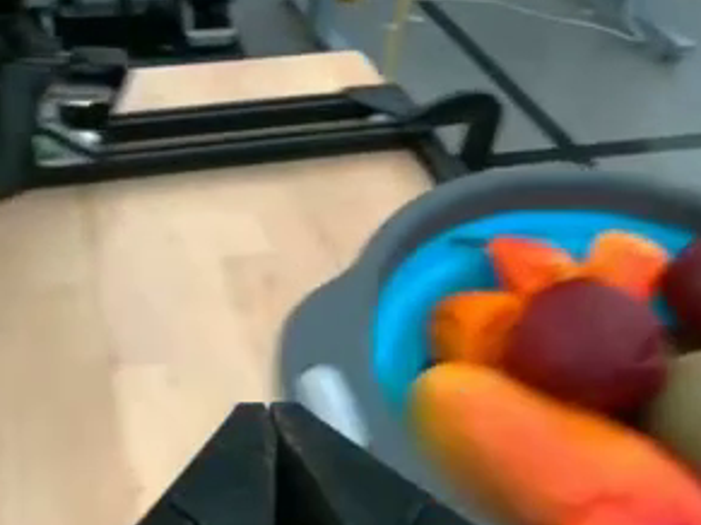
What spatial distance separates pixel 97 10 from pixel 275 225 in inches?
67.93

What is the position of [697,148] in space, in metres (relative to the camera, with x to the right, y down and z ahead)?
(0.954, -0.319, 2.456)

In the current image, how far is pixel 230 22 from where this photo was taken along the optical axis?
90.30 inches

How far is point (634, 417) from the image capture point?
27.7 centimetres

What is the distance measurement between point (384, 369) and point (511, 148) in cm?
210.9

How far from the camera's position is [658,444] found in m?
0.28

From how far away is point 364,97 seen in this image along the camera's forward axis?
0.75 m

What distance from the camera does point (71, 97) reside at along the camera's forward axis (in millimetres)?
452

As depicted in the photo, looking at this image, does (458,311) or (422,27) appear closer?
(458,311)

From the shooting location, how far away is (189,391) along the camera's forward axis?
1.614ft

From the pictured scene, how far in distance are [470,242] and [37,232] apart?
387mm

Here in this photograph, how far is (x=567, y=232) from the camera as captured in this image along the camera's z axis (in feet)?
1.11

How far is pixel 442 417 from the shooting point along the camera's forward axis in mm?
273

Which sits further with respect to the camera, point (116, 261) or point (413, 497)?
point (116, 261)

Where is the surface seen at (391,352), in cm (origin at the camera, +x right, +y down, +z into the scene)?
(1.4, 3.3, 29.2)

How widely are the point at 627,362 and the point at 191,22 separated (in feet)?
7.07

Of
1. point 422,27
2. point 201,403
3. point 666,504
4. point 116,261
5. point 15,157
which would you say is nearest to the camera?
point 666,504

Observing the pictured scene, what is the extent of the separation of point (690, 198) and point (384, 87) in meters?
0.46

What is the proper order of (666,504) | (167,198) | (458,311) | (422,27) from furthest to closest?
(422,27), (167,198), (458,311), (666,504)

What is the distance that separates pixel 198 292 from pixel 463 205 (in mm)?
291

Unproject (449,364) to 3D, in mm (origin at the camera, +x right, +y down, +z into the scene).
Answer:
(36, 39, 307)

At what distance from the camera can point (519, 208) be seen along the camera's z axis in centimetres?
33.3
